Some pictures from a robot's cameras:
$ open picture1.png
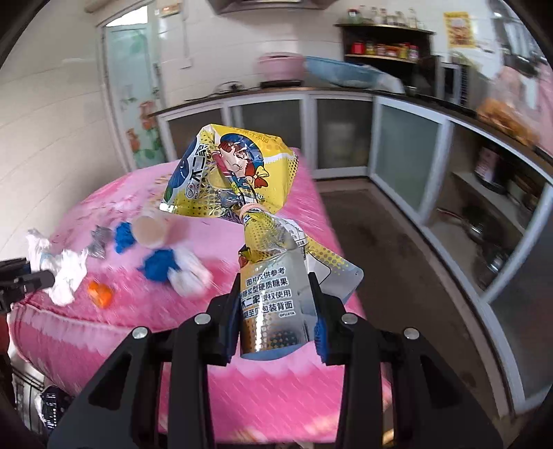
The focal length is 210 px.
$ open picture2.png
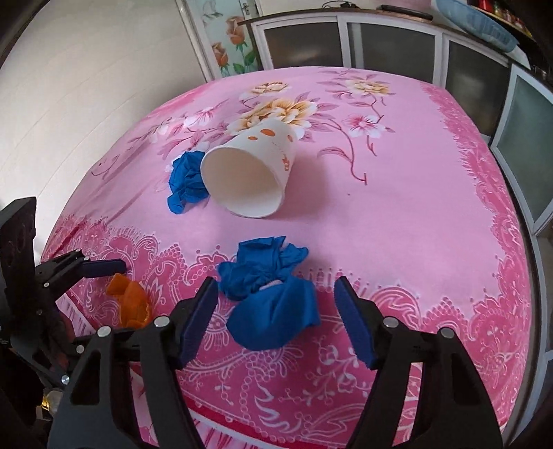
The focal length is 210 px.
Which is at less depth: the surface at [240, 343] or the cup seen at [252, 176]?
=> The surface at [240, 343], I think.
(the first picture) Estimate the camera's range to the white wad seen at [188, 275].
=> The white wad seen at [188, 275] sits about 25.7 cm away.
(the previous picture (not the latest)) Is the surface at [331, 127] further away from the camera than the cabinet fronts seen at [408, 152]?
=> yes
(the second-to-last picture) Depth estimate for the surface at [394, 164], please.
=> 108.6 cm, roughly.
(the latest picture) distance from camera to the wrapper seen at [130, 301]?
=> 13.5 cm from the camera.
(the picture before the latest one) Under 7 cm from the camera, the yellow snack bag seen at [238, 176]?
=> no
